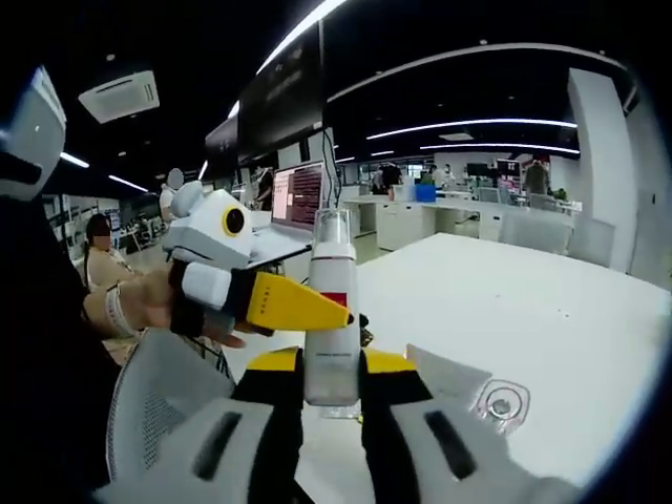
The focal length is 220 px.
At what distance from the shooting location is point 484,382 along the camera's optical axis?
0.089 metres

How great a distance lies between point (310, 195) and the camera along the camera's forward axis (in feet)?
2.164

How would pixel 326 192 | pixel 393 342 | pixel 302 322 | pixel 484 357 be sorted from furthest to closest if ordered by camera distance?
pixel 326 192 > pixel 393 342 > pixel 484 357 > pixel 302 322

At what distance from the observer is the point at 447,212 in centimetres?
284.6

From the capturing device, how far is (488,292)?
19.06 inches

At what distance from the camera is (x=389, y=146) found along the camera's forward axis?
15.854 feet

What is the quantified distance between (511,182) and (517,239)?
11.358ft

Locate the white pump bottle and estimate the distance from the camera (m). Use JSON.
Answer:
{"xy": [333, 368], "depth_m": 0.096}

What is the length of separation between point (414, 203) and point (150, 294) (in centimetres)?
279.1

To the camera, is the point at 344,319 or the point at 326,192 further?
the point at 326,192

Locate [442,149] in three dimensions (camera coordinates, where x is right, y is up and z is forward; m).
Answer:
(2.682, 2.520, 4.562)

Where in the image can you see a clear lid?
(501, 403)

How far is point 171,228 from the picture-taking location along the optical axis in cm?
15.5

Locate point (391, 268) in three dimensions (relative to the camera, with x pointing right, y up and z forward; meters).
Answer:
(0.194, -0.056, 0.731)

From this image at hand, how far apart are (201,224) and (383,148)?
216.23 inches

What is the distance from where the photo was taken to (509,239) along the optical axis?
948 mm

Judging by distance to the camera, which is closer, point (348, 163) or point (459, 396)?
point (459, 396)

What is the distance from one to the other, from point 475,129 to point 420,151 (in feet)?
5.031

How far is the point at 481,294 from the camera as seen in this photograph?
0.482m
